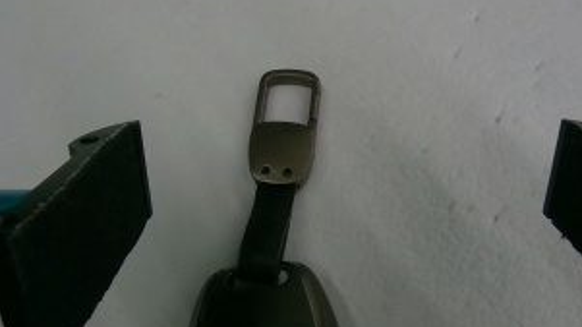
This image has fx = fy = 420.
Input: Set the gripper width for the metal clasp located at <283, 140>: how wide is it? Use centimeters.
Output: About 2.0 cm.
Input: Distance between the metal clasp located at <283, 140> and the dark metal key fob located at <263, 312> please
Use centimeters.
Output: About 5.1 cm.
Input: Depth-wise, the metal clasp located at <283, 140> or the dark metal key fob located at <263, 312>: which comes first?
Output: The dark metal key fob.
